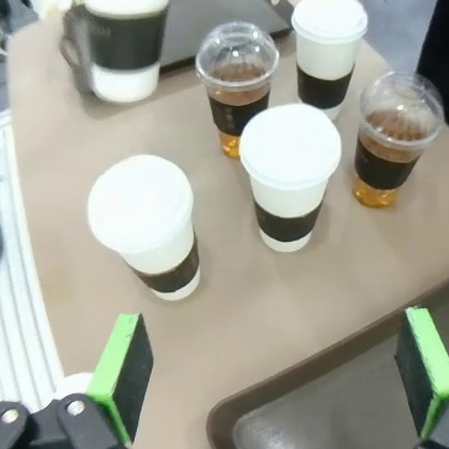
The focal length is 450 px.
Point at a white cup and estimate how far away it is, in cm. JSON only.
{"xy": [331, 21], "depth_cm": 48.8}
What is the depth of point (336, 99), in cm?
58.7
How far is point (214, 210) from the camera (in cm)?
53.9
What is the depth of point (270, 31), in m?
0.74
